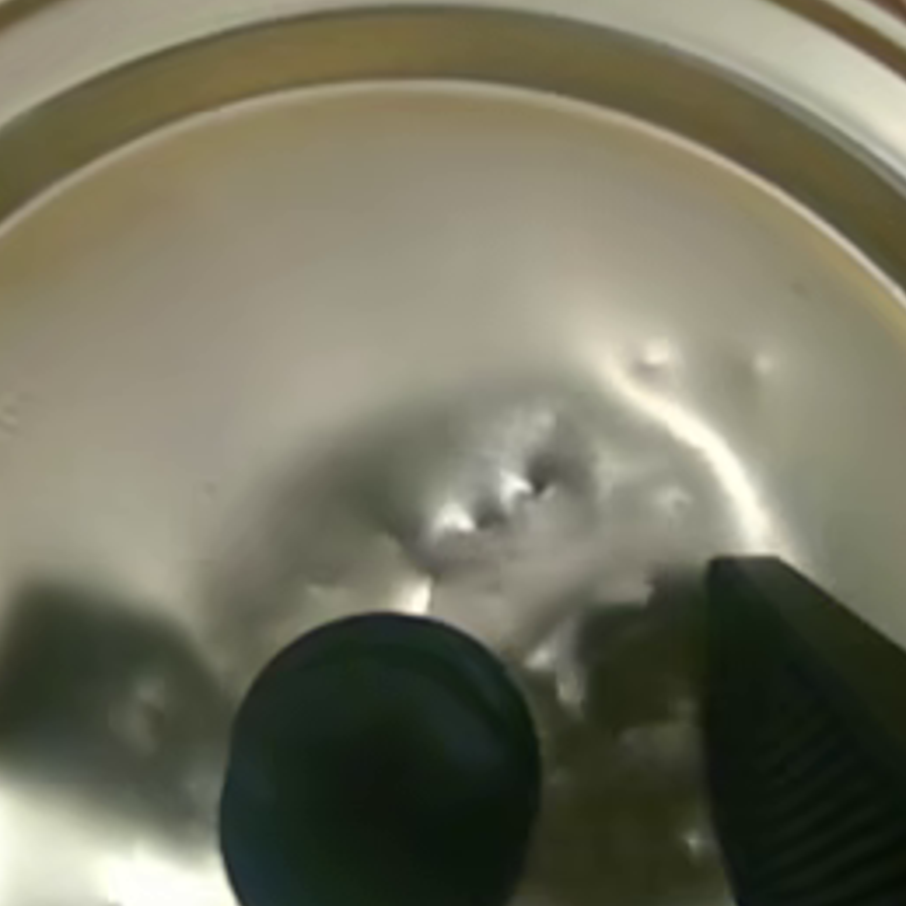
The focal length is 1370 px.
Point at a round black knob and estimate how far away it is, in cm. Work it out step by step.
Pixel: (379, 806)
Endpoints: (229, 776), (533, 823)
Span in the image = √((533 − 229)² + (823 − 776)²) = 308 px
Physical span ≈ 2.3 cm
Depth = focal length × physical span / span in the image = 1370 × 2.3 / 308 = 10.2 cm
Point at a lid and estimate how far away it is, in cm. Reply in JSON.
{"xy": [480, 260], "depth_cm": 13.7}
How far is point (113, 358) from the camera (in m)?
0.14
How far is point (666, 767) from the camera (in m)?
0.12
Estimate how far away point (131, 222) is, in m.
0.14
